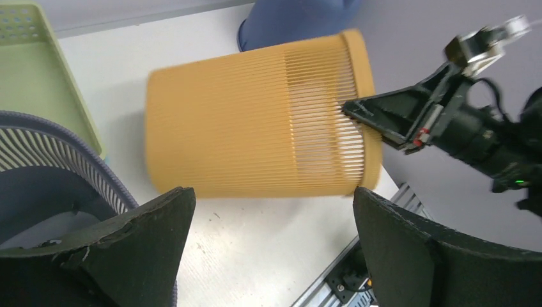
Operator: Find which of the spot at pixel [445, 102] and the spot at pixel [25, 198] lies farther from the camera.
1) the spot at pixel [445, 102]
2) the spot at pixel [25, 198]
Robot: 2)
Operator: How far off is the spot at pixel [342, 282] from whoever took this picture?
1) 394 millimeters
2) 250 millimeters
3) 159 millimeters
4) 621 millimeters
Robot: 4)
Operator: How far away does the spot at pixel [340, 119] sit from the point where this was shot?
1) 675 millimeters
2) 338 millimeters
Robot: 2)
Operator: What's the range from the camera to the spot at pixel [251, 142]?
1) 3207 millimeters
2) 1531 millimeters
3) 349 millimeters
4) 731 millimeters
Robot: 3)
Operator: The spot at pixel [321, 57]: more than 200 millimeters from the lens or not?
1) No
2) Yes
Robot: 2)
